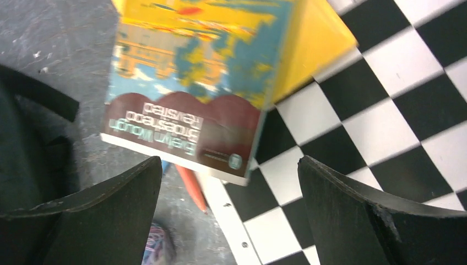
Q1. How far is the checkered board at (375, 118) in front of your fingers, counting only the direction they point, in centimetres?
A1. around 3.6 centimetres

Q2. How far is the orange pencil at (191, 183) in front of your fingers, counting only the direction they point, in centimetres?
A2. around 1.9 centimetres

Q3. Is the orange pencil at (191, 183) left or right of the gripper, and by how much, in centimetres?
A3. left by 3.5 centimetres

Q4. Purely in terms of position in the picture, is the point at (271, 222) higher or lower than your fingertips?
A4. lower

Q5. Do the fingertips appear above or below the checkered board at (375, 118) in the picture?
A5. below

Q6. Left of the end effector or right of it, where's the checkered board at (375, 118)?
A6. right

